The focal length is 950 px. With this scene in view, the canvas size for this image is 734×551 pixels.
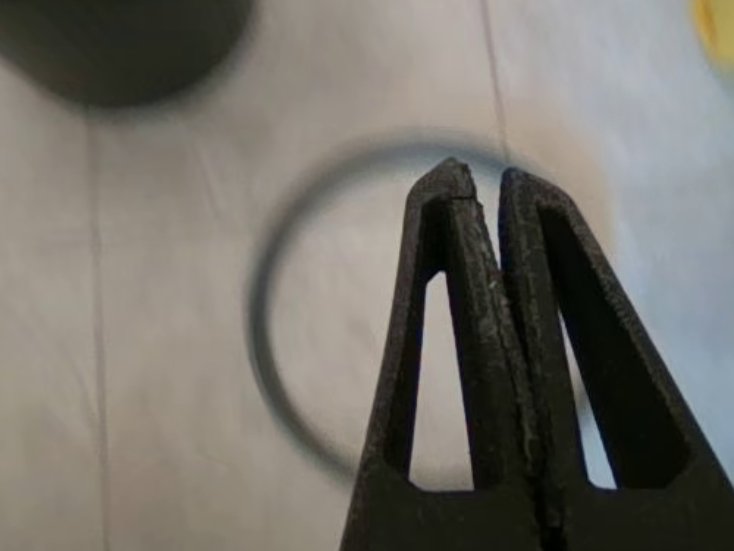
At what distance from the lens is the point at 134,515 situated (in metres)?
0.666

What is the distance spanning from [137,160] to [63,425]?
0.198 meters

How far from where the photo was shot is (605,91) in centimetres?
69.3

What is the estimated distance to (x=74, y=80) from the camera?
0.620 m

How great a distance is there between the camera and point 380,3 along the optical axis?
0.716 m

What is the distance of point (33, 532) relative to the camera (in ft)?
2.192

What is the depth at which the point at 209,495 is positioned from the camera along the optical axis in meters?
0.665

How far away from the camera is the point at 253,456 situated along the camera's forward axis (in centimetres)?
66.7

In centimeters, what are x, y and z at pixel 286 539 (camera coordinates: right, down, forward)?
(-5.4, 18.0, 65.6)

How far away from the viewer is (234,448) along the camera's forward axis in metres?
0.669

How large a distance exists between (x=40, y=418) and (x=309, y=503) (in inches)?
7.85

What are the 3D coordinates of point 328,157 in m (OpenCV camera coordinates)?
(-0.029, -0.088, 0.700)

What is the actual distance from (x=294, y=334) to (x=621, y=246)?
0.802ft

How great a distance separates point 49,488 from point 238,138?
0.922 feet

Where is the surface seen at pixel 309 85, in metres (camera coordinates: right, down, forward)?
(-0.044, -0.144, 0.712)

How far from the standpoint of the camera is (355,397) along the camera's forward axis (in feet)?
2.200
